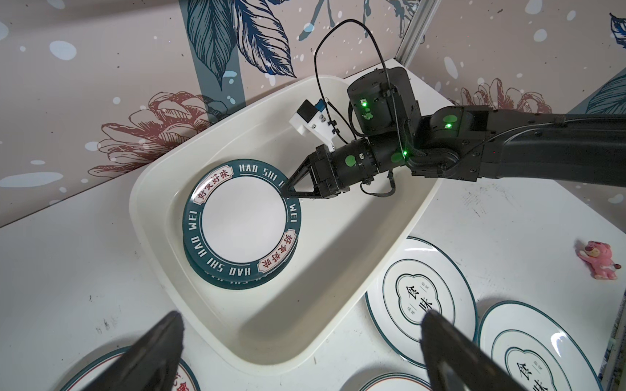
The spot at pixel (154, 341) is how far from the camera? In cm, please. 7.7 centimeters
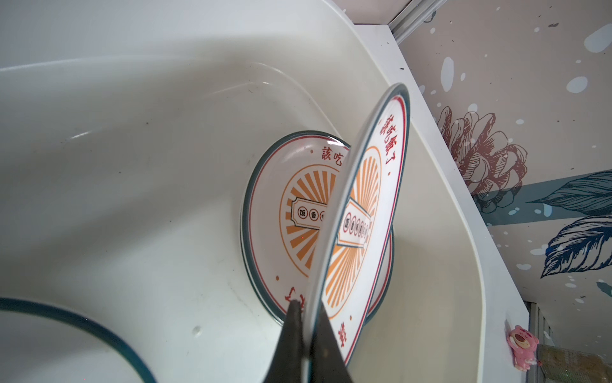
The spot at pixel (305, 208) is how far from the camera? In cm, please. 21.0 centimeters
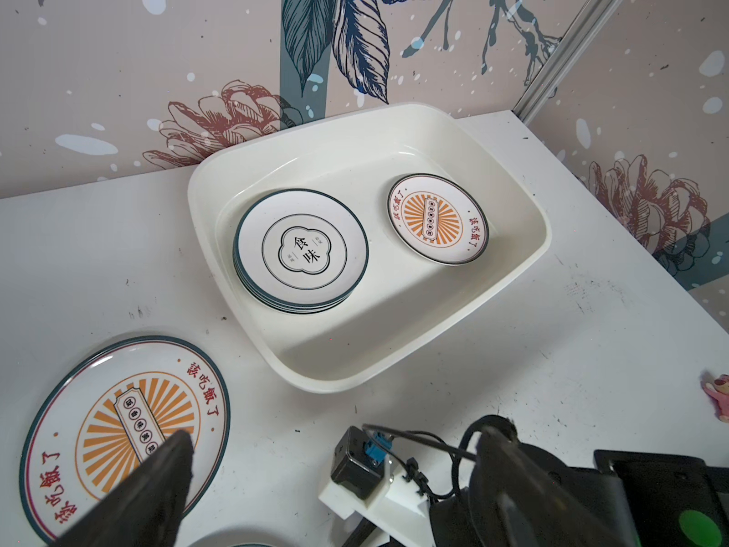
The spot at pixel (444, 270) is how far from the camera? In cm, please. 50.2 centimeters
